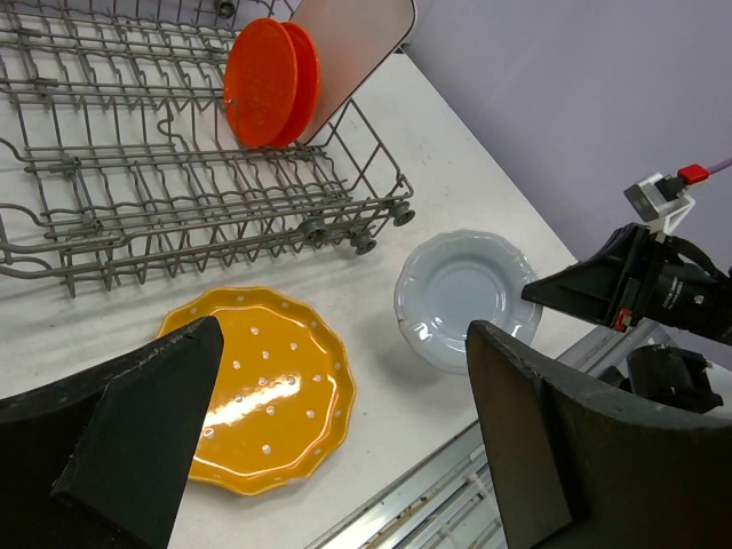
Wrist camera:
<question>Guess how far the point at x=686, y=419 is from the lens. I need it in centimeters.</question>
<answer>6.5 centimeters</answer>
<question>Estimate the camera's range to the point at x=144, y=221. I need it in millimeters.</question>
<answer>467 millimeters</answer>
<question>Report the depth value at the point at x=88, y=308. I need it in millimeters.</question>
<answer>402 millimeters</answer>
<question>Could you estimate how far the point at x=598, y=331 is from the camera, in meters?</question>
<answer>0.707 meters</answer>
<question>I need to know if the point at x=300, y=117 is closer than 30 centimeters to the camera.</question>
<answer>No</answer>
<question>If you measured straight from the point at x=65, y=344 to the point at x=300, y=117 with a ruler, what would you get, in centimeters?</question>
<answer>34.6 centimeters</answer>
